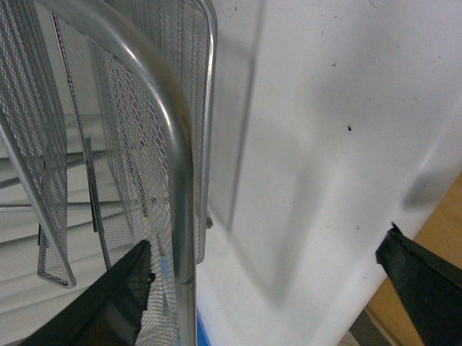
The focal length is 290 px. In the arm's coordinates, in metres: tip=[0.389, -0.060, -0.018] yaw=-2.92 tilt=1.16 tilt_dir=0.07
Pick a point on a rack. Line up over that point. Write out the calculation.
Rack: pixel (173, 166)
Spot straight below the gripper: (253, 240)
Offset right in the picture ~ 0.002 m
Offset up in the picture ~ 0.032 m
Picture right, in the arm's axes = (cos(yaw), sin(yaw)) = (cos(-2.92), sin(-2.92)) = (-0.976, -0.220)
Picture up, in the arm's axes = (-sin(yaw), cos(yaw)) = (0.220, -0.976)
Move = offset right * picture right + offset up * picture up = 0.002 * (-0.976, -0.220) + 0.032 * (0.220, -0.976) = (0.005, -0.032) m
Goal = tip + move = (0.389, -0.060) + (0.005, -0.032) = (0.394, -0.092) m
Length of the move = sqrt(0.005**2 + (-0.032)**2) = 0.032 m
Lined up before moving (within 0.02 m)? 0.032 >= 0.02, so no
